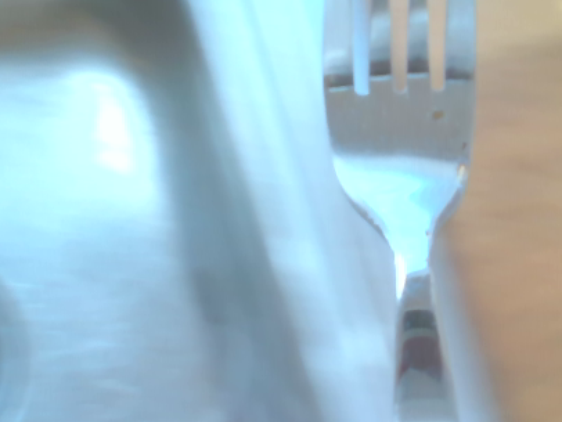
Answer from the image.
<question>What's the distance from my viewpoint to the surface at (325, 242)?</question>
<answer>23.2 centimeters</answer>
<question>What's the z-distance of the surface at (494, 403) from the camera?</question>
<answer>23.6 centimeters</answer>
<question>Need depth of the surface at (302, 211) from the camera.</question>
<answer>23.3 centimeters</answer>
<question>Where along the depth axis is the surface at (554, 28), counting from the camera?</question>
<answer>24.9 centimeters</answer>
<question>Determine whether the surface at (540, 13) is positioned at a distance of less than 60 centimeters from the camera.</question>
<answer>yep</answer>
